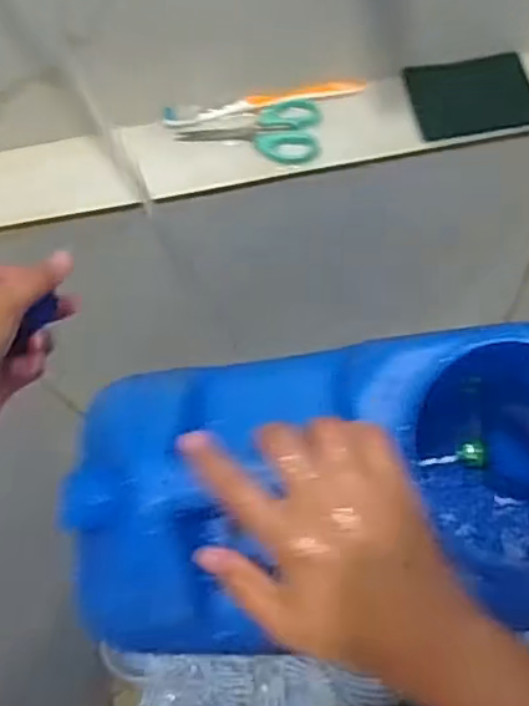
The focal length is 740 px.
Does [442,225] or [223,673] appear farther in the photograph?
[223,673]

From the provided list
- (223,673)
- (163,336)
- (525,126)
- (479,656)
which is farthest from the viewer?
(223,673)

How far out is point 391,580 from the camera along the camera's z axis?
357 mm

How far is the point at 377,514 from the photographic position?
0.368 metres

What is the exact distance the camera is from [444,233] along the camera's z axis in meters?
0.690

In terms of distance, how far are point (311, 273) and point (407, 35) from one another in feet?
0.748

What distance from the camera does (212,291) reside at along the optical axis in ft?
2.229

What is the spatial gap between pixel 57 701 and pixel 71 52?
600 millimetres

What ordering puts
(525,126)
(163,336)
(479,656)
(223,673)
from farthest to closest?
(223,673)
(163,336)
(525,126)
(479,656)

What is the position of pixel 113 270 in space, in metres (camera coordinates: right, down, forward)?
(-0.135, -0.075, 0.660)

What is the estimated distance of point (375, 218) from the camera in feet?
2.194

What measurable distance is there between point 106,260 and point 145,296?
47 millimetres

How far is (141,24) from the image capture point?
1.821 ft

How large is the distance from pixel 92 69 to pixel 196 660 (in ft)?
1.939

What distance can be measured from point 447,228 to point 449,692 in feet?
1.476

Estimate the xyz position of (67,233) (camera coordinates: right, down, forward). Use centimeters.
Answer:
(-17.2, -10.5, 64.1)

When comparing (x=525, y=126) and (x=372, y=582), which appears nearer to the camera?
(x=372, y=582)

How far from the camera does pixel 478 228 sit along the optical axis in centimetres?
70.8

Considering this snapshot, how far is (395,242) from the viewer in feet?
2.217

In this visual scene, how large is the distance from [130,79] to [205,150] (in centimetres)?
8.5

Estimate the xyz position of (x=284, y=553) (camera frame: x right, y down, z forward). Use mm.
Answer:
(10, 96, 369)

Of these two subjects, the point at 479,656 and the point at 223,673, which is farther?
the point at 223,673

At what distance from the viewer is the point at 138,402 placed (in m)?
0.463
